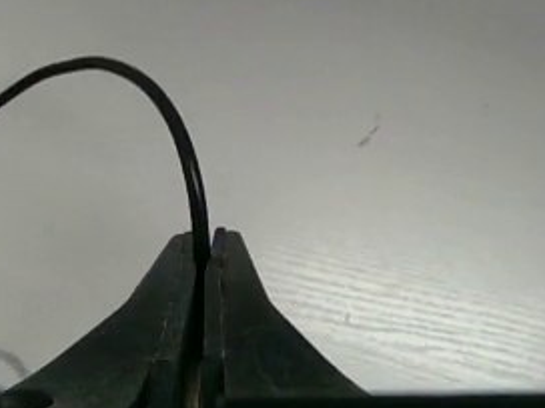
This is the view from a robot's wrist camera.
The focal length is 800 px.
measured depth of pixel x=269, y=275 - 0.471m.
pixel x=479, y=241 range from camera - 0.484m.
pixel x=103, y=49 depth - 0.508m.
pixel x=285, y=95 depth - 0.505m.
depth reading for pixel x=379, y=337 - 0.464m.
